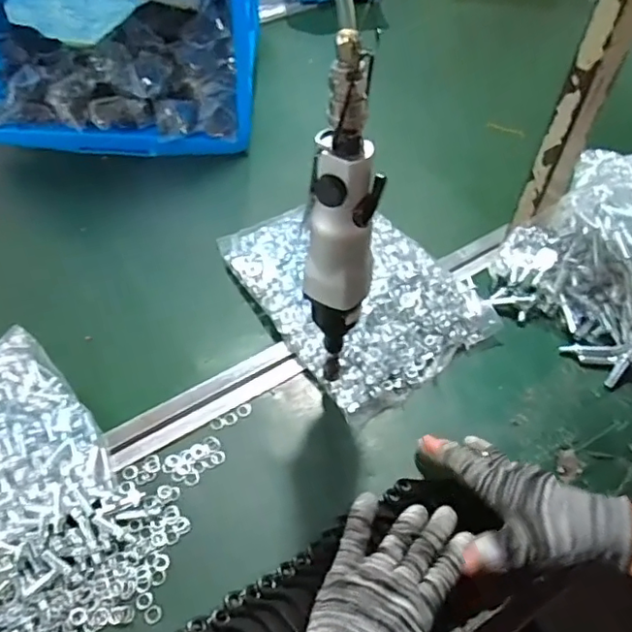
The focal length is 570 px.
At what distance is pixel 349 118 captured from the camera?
34.9 cm

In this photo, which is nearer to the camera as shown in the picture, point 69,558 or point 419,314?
point 69,558

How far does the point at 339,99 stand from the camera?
0.339 meters

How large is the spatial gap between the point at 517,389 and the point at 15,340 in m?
0.503

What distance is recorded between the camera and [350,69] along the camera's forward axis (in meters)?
0.327

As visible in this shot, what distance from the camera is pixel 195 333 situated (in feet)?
1.980

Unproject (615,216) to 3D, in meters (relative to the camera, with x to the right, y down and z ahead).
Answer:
(0.331, -0.110, 0.627)

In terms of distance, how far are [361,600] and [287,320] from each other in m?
0.278

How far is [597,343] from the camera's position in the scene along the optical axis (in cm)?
59.6

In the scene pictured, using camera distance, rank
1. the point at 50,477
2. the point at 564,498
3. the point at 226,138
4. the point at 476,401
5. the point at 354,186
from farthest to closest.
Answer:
the point at 226,138 → the point at 476,401 → the point at 50,477 → the point at 564,498 → the point at 354,186

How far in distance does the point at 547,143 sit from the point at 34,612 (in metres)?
0.602

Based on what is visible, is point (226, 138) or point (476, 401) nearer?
point (476, 401)

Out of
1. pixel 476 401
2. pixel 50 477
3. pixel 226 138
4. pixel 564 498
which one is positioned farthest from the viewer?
pixel 226 138

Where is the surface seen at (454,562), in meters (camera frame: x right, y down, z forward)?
(0.104, 0.186, 0.428)

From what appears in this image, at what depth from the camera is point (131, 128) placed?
2.530 feet

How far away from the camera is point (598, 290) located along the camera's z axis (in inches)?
23.82

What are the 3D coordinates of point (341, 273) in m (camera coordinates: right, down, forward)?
(0.019, -0.031, 0.421)

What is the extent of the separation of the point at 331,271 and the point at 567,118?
0.283 meters

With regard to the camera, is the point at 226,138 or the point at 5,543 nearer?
the point at 5,543

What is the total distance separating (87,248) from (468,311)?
1.485 feet

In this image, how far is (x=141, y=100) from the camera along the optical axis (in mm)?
764

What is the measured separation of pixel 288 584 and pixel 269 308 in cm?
27.3

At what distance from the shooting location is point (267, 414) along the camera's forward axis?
543mm
